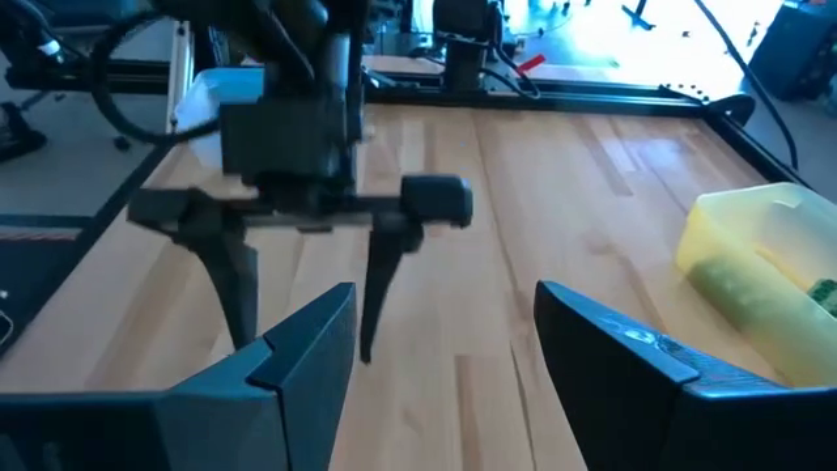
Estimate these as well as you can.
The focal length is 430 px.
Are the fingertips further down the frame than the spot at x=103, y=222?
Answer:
Yes
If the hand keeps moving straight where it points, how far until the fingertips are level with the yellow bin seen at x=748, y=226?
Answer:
0.287 metres
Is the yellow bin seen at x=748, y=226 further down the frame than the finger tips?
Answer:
No
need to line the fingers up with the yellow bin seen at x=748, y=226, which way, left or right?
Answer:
Right
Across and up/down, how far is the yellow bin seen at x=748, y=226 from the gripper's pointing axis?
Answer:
Right: 0.310 metres; down: 0.082 metres
